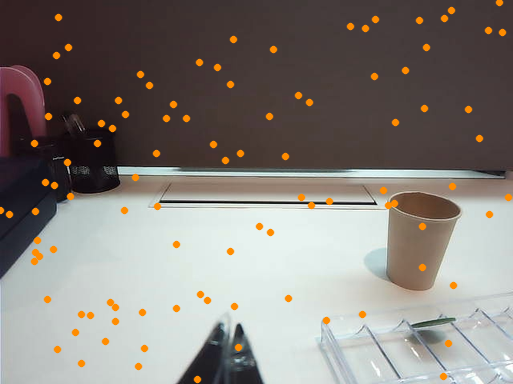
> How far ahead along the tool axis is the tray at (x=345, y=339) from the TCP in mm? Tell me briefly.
159 millimetres forward.
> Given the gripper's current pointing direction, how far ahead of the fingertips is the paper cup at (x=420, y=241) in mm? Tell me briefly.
237 millimetres forward.
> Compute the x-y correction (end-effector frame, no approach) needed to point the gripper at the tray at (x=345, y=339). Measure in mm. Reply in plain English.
81 millimetres to the right and 195 millimetres down, then it's aligned.
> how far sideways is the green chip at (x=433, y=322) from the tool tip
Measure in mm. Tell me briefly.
Just about 155 millimetres to the right.
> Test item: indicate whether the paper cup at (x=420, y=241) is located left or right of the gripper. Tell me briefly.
Right, I think.
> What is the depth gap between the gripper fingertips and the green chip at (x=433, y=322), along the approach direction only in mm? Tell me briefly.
160 millimetres ahead.
